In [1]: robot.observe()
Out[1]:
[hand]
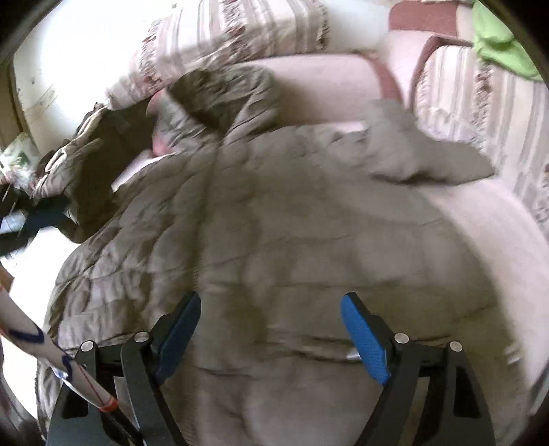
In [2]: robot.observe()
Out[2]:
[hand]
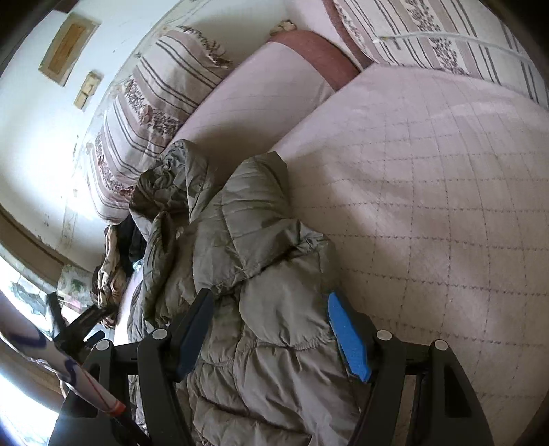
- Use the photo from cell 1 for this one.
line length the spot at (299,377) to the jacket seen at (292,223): 135 mm
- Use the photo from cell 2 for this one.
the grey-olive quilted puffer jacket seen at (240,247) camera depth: 211 mm
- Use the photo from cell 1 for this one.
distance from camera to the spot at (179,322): 79 mm
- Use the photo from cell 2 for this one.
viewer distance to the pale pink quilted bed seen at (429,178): 154 mm
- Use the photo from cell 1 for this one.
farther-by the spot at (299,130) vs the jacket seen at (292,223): 180 mm
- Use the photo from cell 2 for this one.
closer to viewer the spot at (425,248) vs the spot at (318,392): the spot at (318,392)
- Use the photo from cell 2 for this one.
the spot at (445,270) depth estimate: 113 mm
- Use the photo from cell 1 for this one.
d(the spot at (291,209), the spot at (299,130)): 244 mm
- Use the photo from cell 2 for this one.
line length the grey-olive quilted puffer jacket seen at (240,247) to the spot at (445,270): 185 mm
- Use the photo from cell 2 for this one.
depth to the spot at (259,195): 243 mm
